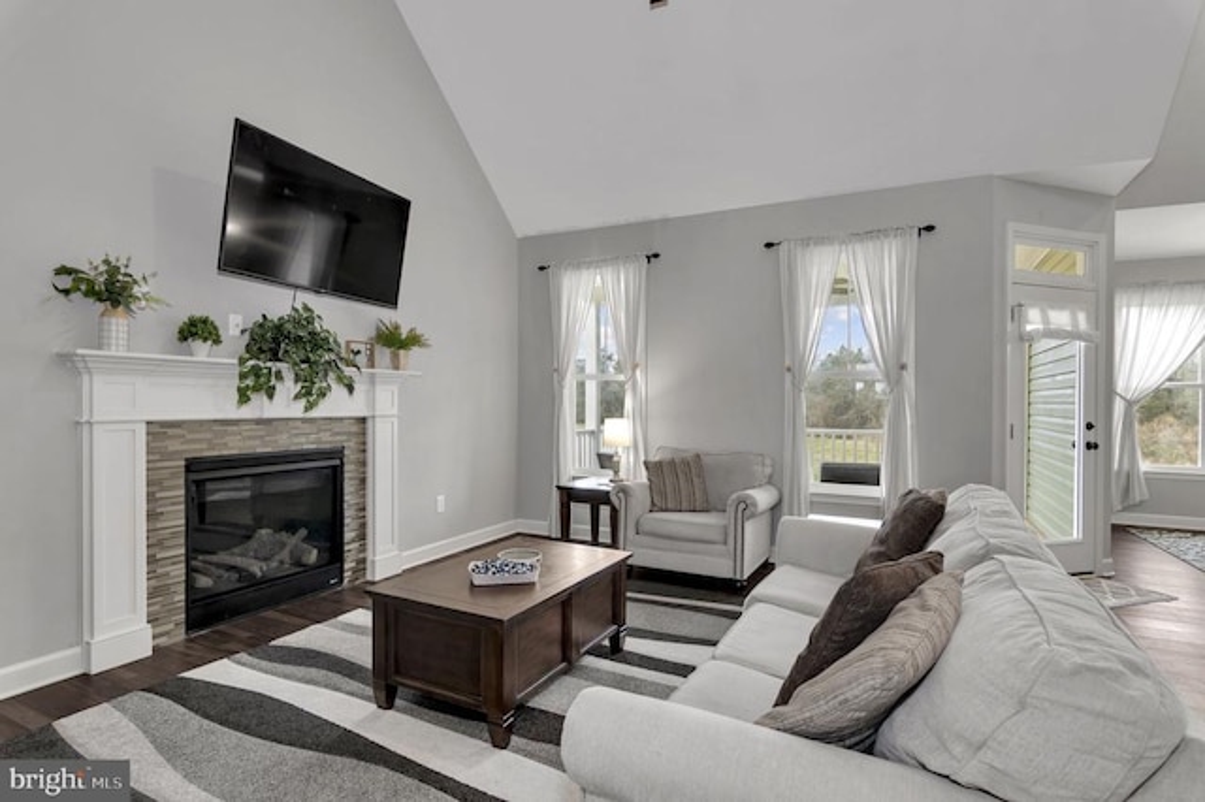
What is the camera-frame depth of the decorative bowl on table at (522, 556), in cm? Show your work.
Edges: (497, 553), (542, 556)
Real span across the view ~ 19.4 cm
Span in the image = sqrt((542 - 497)**2 + (556 - 553)**2) = 45 px
Focal length ~ 630 px
Distance from the camera = focal length * real span / span in the image = 630 * 19.4 / 45 = 271.6 cm
